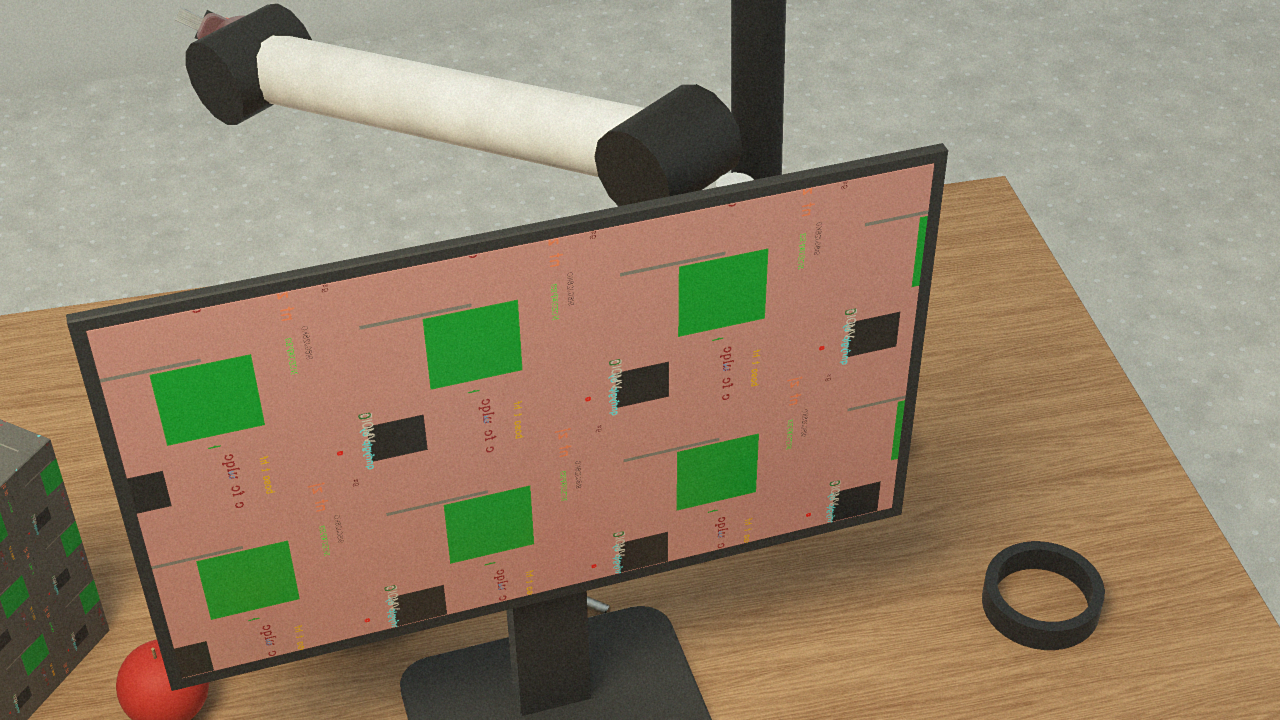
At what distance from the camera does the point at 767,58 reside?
5.066 ft

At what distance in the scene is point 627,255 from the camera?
1123 millimetres

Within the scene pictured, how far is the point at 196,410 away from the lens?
1.099 meters

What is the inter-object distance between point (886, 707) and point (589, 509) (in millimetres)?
321

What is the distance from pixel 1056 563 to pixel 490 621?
18.28 inches

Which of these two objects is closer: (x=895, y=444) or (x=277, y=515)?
(x=277, y=515)

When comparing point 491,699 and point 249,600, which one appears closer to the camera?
point 249,600

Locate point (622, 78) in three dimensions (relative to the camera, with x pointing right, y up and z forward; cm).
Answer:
(-3.4, 54.0, 354.2)

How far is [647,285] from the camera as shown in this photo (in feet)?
3.753

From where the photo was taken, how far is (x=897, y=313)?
1.228 metres

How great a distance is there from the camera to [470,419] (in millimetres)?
1172

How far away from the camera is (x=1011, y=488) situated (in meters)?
1.592

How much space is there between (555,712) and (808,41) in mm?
2434

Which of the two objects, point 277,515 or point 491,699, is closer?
point 277,515

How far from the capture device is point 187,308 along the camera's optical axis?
41.32 inches

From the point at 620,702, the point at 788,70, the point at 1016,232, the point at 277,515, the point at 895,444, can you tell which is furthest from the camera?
the point at 788,70

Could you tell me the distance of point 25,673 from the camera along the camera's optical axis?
139.5 centimetres

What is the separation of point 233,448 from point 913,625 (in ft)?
1.990

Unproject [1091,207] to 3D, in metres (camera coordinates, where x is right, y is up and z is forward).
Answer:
(0.790, 0.267, 3.232)

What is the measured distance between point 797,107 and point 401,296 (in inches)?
96.62

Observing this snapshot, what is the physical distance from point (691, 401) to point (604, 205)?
2047 mm

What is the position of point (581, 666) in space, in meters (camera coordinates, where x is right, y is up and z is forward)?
(-0.044, -0.230, 1.386)

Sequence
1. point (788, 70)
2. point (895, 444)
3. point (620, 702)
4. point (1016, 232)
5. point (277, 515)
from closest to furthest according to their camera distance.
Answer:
point (277, 515) → point (895, 444) → point (620, 702) → point (1016, 232) → point (788, 70)
